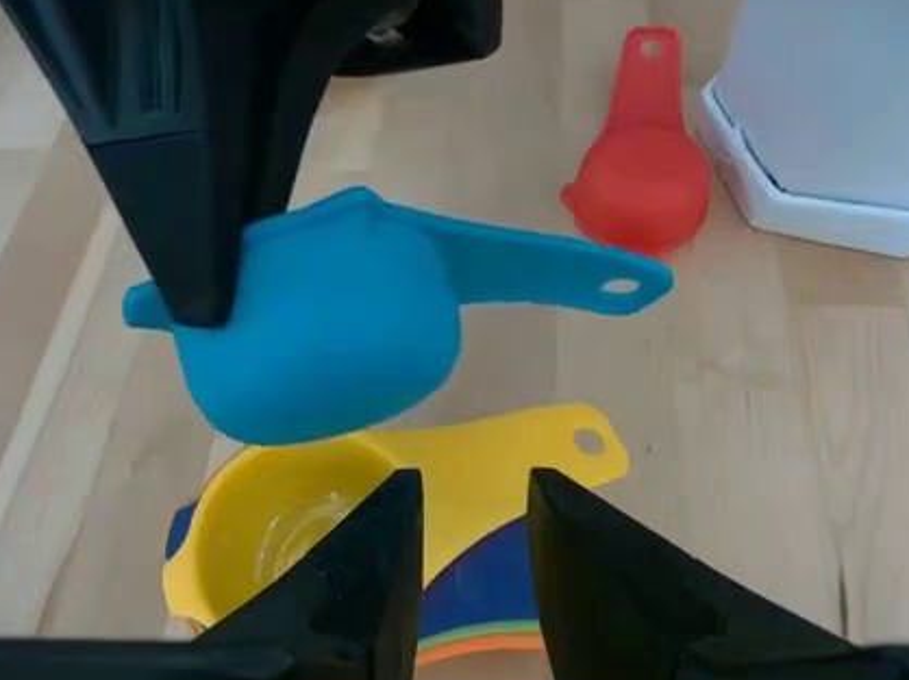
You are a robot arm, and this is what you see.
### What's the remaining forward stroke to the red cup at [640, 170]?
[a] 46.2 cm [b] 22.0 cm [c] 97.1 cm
b

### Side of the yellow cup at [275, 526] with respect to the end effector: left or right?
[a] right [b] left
b

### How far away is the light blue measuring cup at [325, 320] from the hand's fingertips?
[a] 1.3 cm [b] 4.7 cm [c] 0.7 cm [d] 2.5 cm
b

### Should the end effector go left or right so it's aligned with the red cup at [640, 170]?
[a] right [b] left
a

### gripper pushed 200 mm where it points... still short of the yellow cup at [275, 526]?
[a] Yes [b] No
b

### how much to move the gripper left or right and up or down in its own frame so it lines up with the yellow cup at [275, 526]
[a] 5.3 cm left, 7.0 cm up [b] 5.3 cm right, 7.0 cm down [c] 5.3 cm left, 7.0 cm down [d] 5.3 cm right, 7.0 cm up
c

